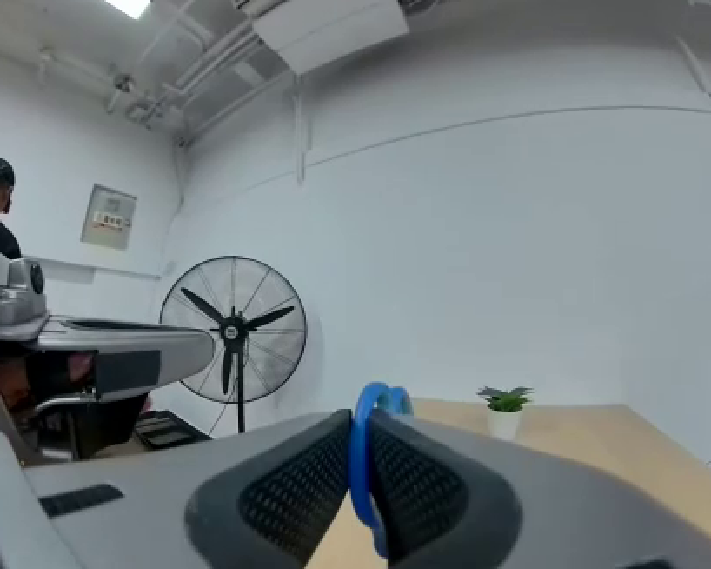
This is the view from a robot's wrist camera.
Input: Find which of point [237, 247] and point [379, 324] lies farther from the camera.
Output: point [237, 247]
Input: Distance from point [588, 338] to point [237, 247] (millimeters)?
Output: 2094 millimeters
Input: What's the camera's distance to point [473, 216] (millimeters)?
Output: 1101 millimeters
